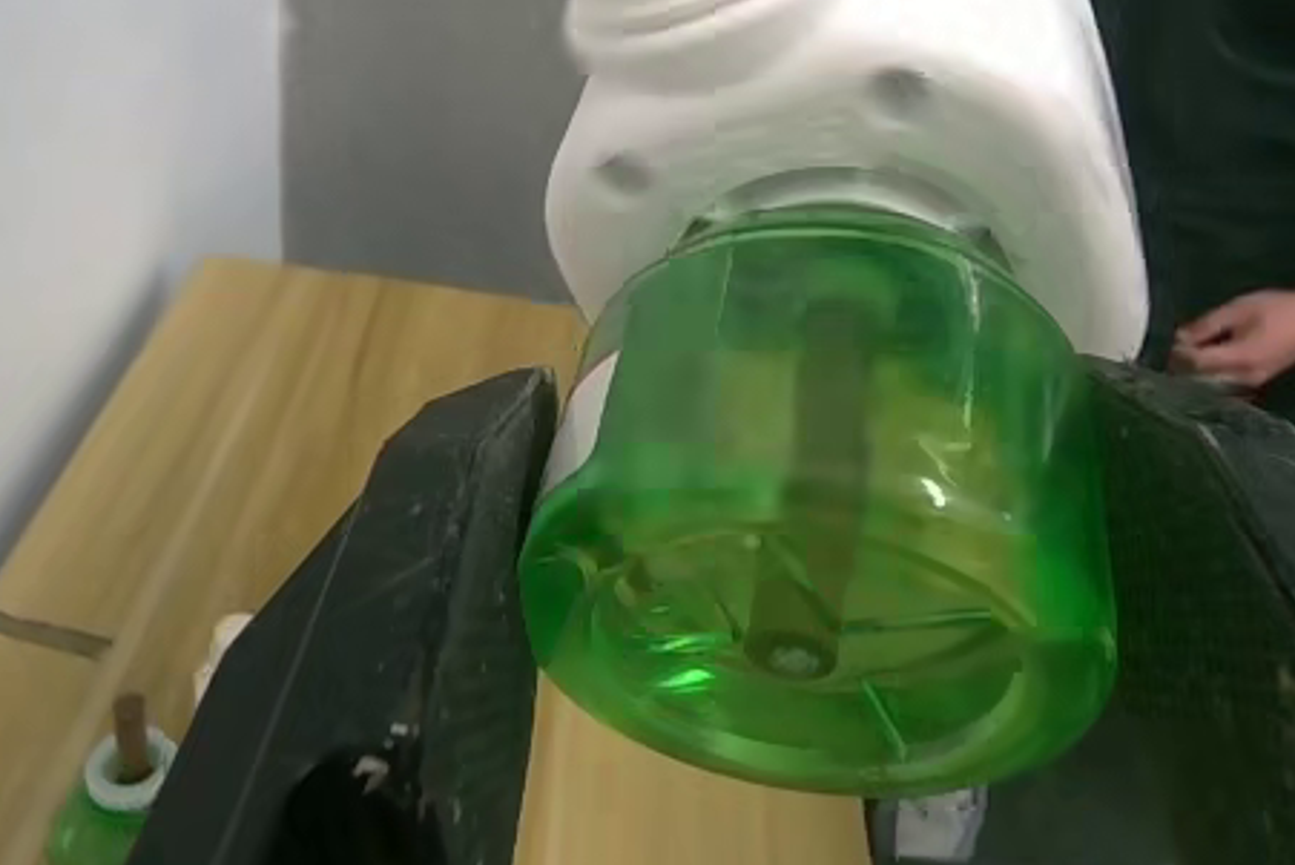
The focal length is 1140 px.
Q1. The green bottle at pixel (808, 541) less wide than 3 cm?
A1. no

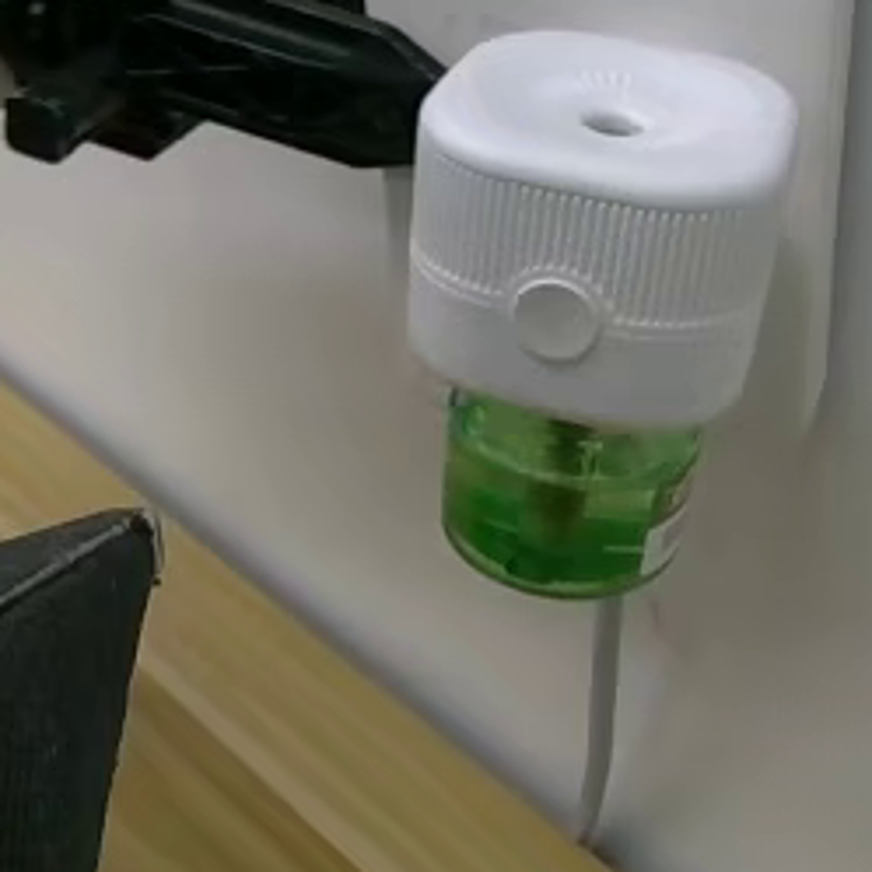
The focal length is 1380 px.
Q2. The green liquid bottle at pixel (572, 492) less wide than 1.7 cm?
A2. no

